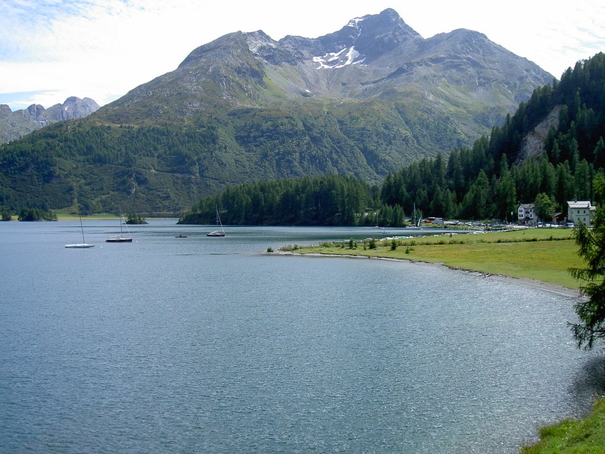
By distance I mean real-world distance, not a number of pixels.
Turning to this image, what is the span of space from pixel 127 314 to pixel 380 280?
35.0m

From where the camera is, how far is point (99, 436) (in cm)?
2488

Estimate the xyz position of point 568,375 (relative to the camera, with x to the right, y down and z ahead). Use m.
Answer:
(15.46, 8.65, 30.77)

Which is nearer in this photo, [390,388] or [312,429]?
[312,429]

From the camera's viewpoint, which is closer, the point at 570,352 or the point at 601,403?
the point at 601,403

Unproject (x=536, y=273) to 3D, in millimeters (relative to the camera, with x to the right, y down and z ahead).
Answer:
(30760, 6183, 69562)

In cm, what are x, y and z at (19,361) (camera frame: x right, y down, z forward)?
(-2002, 950, 3734)

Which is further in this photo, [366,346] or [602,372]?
[366,346]

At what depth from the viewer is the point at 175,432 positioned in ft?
82.6

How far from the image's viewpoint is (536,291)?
59.5 metres

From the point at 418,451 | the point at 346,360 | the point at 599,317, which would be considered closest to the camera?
the point at 418,451

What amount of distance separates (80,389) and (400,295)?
38.7 meters

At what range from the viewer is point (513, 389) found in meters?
29.4

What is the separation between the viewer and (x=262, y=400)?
2909cm

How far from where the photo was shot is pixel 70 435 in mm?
25062

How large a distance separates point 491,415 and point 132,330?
31908 millimetres

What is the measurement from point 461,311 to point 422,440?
95.0ft

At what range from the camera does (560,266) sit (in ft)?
238

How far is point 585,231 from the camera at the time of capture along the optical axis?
30500 millimetres

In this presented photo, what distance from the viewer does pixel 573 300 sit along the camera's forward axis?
52.6 m

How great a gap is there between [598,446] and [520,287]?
154 feet

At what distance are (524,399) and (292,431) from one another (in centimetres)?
1247

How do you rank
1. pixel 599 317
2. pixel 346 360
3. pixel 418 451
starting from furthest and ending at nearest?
pixel 346 360 > pixel 599 317 > pixel 418 451
